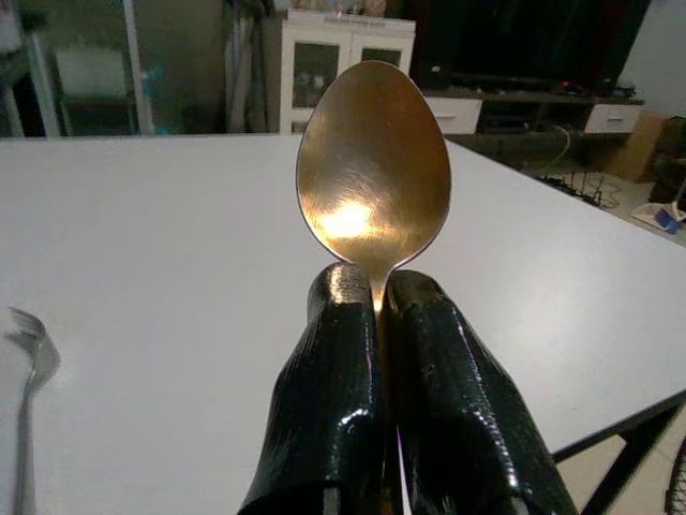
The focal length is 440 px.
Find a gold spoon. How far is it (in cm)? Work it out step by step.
Pixel: (372, 179)
Opposite edges: (322, 243), (449, 178)
Span in the image = sqrt((449 - 322)**2 + (243 - 178)**2) = 143 px
Real span ~ 4.0 cm
Depth = focal length * real span / span in the image = 440 * 4.0 / 143 = 12.3 cm
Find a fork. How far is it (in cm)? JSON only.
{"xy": [32, 337], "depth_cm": 27.4}
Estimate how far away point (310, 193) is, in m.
0.119
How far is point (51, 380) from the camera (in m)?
0.248
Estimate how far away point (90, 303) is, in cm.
31.4
